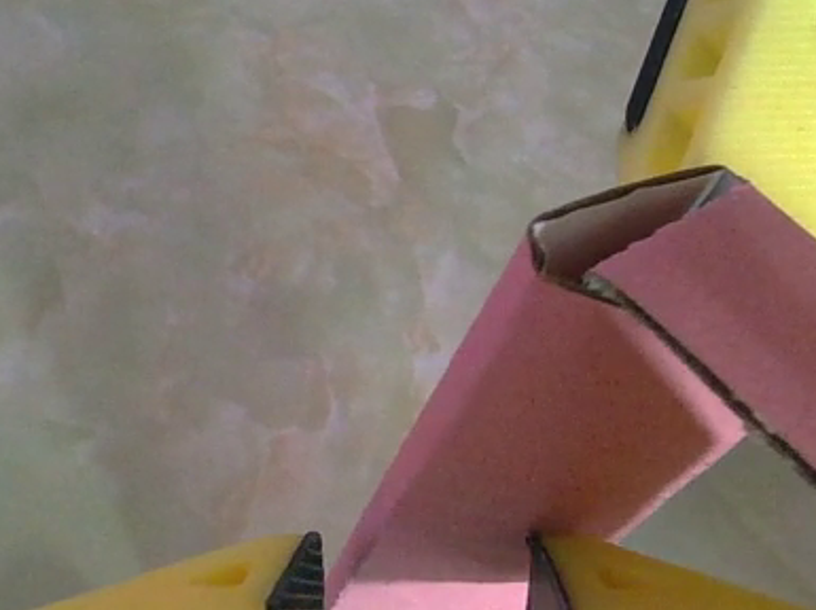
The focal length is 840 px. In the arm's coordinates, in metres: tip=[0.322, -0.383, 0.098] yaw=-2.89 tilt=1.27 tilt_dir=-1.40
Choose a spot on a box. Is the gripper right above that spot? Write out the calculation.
Box: pixel (586, 390)
Going straight down, the gripper lands at: (425, 522)
Offset right in the picture ~ 0.004 m
Offset up in the picture ~ -0.004 m
Picture right, in the arm's axes = (cos(yaw), sin(yaw)) = (cos(-2.89), sin(-2.89)) = (-0.969, -0.249)
Picture up, in the arm's axes = (-sin(yaw), cos(yaw)) = (0.249, -0.969)
Move = offset right * picture right + offset up * picture up = 0.004 * (-0.969, -0.249) + (-0.004) * (0.249, -0.969) = (-0.005, 0.003) m
New position = tip + move = (0.322, -0.383) + (-0.005, 0.003) = (0.317, -0.380) m
Length of the move = sqrt((-0.005)**2 + 0.003**2) = 0.006 m
Lined up (within 0.02 m)? 0.006 < 0.02, so yes
